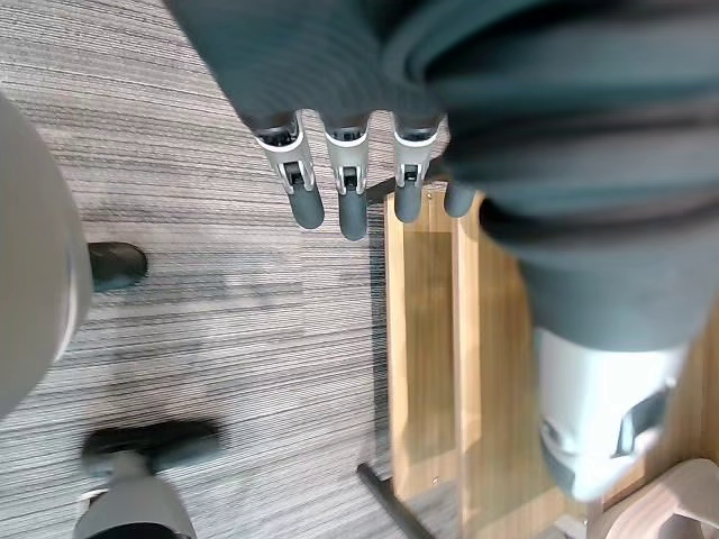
**Question:** Depth reading at the point at (17, 161)? Tell me briefly.
**Answer:** Looks like 16.4 cm.

**Question:** From the point at (17, 161), how far is the point at (290, 504)? Tell me briefly.
**Answer:** Approximately 62.2 cm.

**Question:** The point at (665, 485) closer than the point at (435, 295)? True or false?
**Answer:** True.

